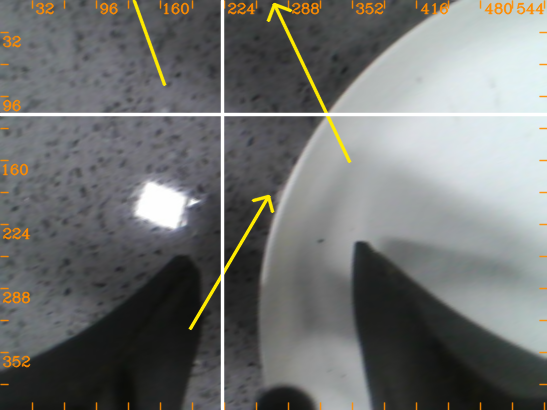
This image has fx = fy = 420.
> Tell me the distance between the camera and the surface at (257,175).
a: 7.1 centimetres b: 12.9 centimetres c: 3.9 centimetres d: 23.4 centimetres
b
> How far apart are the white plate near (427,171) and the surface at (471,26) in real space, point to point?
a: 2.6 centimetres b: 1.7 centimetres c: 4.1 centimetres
c
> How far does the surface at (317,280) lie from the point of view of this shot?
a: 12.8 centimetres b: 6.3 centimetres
a
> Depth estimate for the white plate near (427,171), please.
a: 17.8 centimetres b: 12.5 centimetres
b
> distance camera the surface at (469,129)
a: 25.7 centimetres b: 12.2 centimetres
b
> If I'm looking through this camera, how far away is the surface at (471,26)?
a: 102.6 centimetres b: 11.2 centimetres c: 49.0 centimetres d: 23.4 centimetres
b
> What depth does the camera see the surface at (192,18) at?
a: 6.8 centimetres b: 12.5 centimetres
b
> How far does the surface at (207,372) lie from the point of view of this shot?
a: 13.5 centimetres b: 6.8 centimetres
a
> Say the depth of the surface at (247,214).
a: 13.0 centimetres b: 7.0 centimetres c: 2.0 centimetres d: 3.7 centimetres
a
